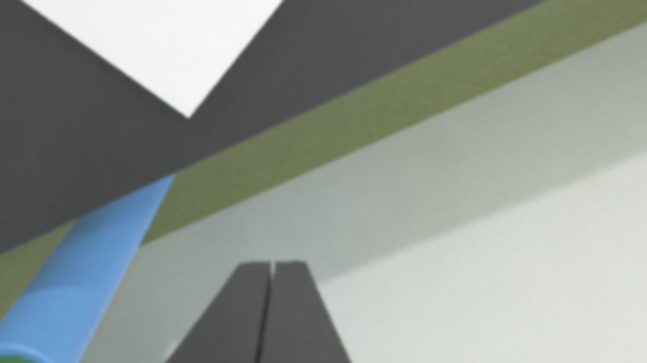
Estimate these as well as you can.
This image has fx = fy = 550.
Estimate, in the real 3D scene, the distance from the spot at (253, 131) to the spot at (59, 79). No need to be exact. Answer: It's about 0.16 m.
Ranking the spot at (59, 79) and the spot at (574, 272) by distance from the camera, which comes out farther? Answer: The spot at (574, 272) is the farther one.
From this vantage point, how far off is the spot at (253, 131)? No need to be exact. Answer: It's about 0.45 m away.
At what distance from the camera does the spot at (526, 222) appear? No need to be exact. Answer: 0.76 m.
If you stretched a string from the spot at (48, 65) straight to the spot at (526, 222), how long would it be? No need to be exact. Answer: My estimate is 0.62 m.
Q: distance between the spot at (534, 2) and the spot at (574, 272)? No need to be exact. Answer: Looks like 0.38 m.
is the spot at (534, 2) behind the spot at (378, 167) depth-wise
Answer yes or no. Answer: No
